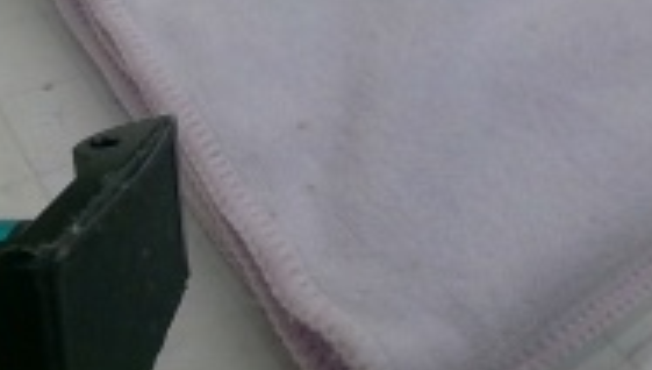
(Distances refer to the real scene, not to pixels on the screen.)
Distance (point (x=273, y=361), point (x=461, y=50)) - 87 mm
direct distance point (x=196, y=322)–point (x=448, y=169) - 58 mm
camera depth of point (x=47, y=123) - 165 mm
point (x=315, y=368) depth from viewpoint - 128 mm
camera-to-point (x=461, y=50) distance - 181 mm
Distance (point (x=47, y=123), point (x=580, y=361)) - 121 mm
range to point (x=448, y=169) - 155 mm
